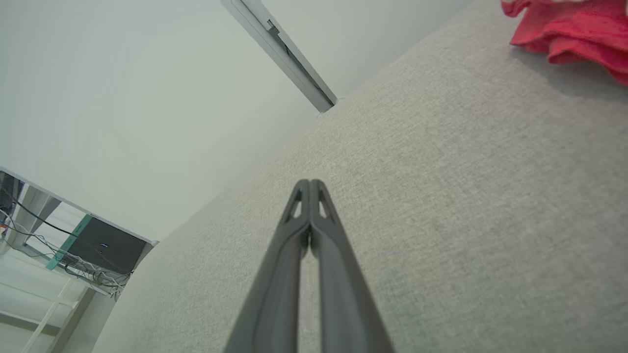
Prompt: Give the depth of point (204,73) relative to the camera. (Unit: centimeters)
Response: Approx. 62 cm

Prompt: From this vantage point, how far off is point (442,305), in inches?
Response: Approx. 5 in

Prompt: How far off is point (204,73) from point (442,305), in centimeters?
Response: Approx. 69 cm

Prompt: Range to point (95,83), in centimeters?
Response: Approx. 63 cm

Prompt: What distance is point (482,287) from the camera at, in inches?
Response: Approx. 5 in

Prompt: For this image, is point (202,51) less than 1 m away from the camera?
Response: Yes

